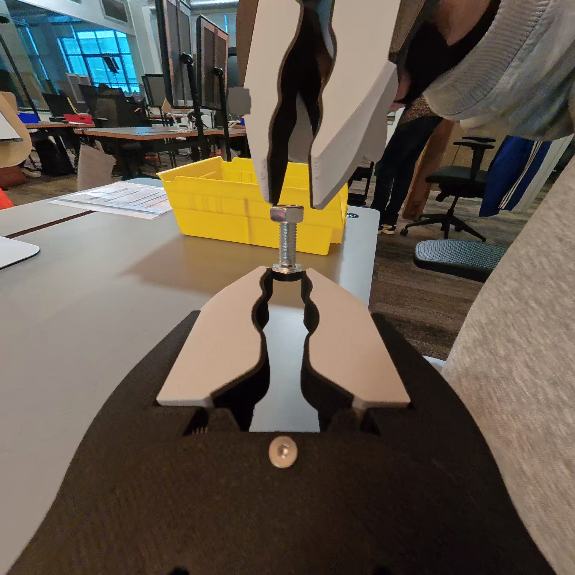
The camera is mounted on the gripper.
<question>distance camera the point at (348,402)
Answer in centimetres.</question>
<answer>6.4 cm.</answer>
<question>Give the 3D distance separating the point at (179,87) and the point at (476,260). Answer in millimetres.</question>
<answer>1179 mm.</answer>
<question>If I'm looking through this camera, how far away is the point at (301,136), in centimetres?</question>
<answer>14.4 cm.</answer>
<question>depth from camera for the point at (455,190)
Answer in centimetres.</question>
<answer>198.3 cm.</answer>
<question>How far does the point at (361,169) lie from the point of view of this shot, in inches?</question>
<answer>90.7 in.</answer>
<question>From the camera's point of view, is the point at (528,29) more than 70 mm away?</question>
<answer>Yes.</answer>
